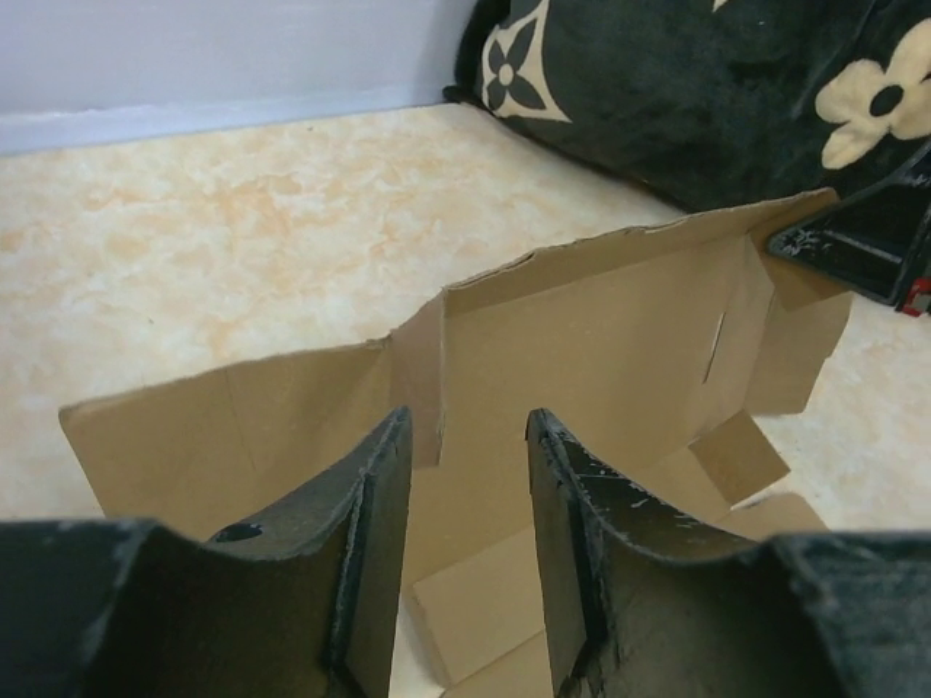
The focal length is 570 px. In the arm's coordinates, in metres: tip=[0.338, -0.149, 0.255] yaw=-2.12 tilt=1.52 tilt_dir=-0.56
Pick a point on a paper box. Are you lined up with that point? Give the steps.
Paper box: pixel (658, 335)
Spot straight below the gripper: (395, 618)
Gap right in the image ≈ 0.131 m
Gap up in the image ≈ 0.135 m
Image right, in the arm's axes = (cos(yaw), sin(yaw)) = (cos(-2.12), sin(-2.12)) = (-0.522, -0.853)
Image up, in the arm's axes = (-sin(yaw), cos(yaw)) = (0.853, -0.522)
Move = gap right * image right + gap up * image up = 0.131 * (-0.522, -0.853) + 0.135 * (0.853, -0.522) = (0.047, -0.182) m
Goal = tip + move = (0.338, -0.149) + (0.047, -0.182) = (0.385, -0.331) m
Length of the move = sqrt(0.047^2 + (-0.182)^2) = 0.188 m
Lined up (within 0.02 m)? 0.188 >= 0.02, so no
